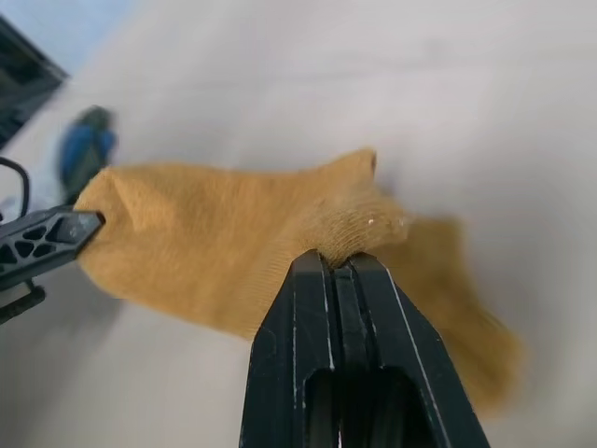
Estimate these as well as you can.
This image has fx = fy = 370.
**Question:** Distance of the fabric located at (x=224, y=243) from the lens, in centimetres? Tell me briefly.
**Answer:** The camera is 15.9 cm from the fabric located at (x=224, y=243).

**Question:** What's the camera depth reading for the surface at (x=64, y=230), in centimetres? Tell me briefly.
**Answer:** It's 17.3 cm away.

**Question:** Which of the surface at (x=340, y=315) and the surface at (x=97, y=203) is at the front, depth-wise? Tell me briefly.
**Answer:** That would be the surface at (x=340, y=315).

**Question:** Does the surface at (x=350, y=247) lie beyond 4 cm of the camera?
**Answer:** Yes.

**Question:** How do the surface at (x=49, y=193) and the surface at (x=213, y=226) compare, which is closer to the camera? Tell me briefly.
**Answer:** The surface at (x=213, y=226) is the nearer one.

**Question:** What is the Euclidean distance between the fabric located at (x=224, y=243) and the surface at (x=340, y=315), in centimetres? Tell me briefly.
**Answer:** Around 10.0 cm, point to point.

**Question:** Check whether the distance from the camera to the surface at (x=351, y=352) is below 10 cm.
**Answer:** Yes.

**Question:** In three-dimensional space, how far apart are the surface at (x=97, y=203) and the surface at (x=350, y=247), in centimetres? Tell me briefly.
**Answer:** It comes to 13.9 cm.

